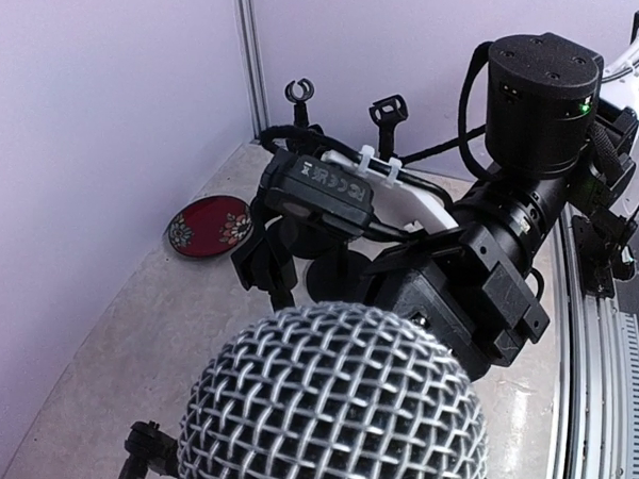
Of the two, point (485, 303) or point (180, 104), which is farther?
point (180, 104)

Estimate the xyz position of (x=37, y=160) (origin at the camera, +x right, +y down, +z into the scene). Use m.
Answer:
(-0.367, -0.104, 0.388)

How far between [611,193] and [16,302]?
2.086ft

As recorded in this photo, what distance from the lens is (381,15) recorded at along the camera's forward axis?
2.097ft

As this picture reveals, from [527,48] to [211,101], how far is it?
26.96 inches

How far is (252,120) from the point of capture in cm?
89.8

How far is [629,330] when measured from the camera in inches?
18.25

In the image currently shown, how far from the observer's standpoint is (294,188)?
0.161m

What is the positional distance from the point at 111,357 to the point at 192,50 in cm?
55.1

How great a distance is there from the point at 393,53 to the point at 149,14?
0.468m

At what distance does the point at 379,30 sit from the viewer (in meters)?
0.662

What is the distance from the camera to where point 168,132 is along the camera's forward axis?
62.5 cm

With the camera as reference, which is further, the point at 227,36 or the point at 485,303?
the point at 227,36

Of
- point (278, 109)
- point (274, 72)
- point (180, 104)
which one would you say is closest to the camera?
point (180, 104)

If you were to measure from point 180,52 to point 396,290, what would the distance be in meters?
0.628

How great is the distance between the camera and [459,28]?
1.965 ft

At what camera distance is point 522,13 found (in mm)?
528

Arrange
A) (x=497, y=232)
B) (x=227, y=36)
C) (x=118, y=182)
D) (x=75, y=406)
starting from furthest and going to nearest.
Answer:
(x=227, y=36) → (x=118, y=182) → (x=75, y=406) → (x=497, y=232)

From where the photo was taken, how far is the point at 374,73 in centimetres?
73.7

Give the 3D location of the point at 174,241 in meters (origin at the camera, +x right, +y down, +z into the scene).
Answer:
(-0.261, 0.003, 0.644)

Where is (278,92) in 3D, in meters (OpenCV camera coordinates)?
(-0.099, -0.354, 0.854)

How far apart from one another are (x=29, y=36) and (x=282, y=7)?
1.720 ft

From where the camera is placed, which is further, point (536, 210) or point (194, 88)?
point (194, 88)
